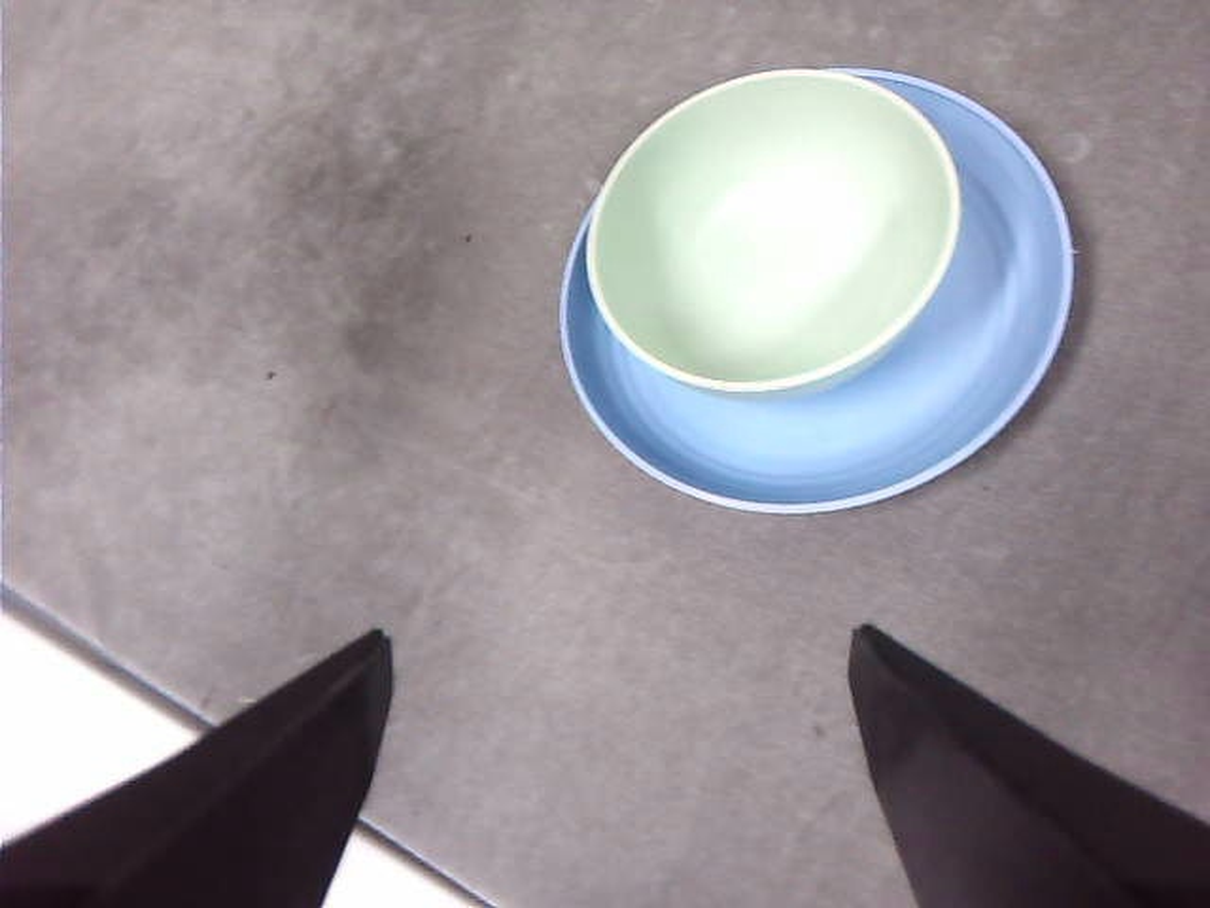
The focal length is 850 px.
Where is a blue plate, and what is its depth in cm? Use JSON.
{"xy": [855, 443], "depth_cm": 33.8}
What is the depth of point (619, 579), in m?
0.350
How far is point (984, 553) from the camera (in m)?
0.314
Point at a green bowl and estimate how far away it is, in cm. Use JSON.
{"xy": [776, 226], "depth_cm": 38.4}
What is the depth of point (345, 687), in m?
0.104
